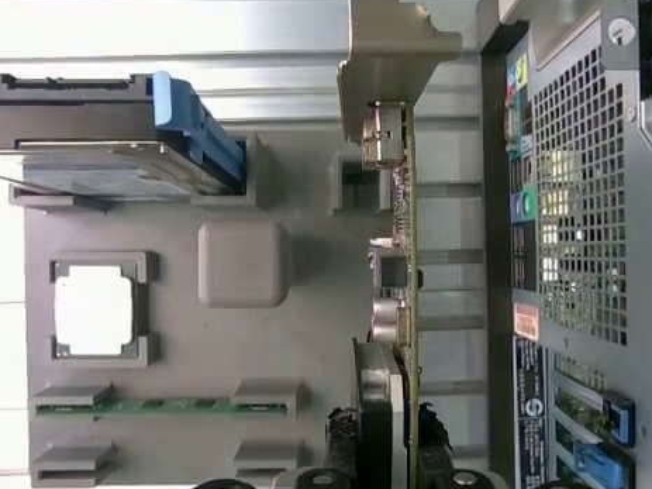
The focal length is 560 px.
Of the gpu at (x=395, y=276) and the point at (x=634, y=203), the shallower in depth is the gpu at (x=395, y=276).
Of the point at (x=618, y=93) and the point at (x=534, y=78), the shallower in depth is the point at (x=618, y=93).
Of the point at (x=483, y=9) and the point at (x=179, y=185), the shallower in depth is the point at (x=179, y=185).
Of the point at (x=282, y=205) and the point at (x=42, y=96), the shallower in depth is the point at (x=42, y=96).
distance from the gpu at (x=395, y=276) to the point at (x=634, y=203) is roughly 94 millimeters
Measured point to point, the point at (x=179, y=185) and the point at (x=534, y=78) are 181 millimeters apart.
